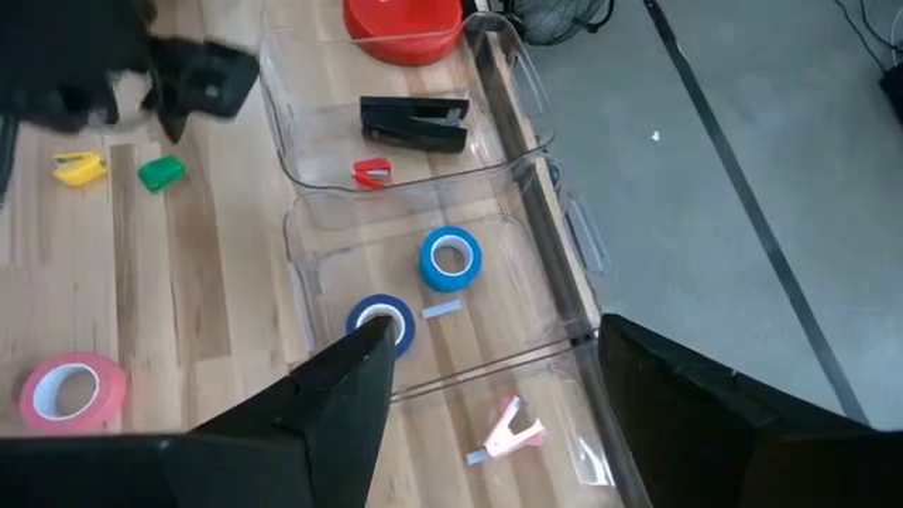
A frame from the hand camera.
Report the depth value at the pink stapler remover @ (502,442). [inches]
16.4
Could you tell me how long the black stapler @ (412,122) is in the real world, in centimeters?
11.1
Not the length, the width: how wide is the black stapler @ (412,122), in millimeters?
54
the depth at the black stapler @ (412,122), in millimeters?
494
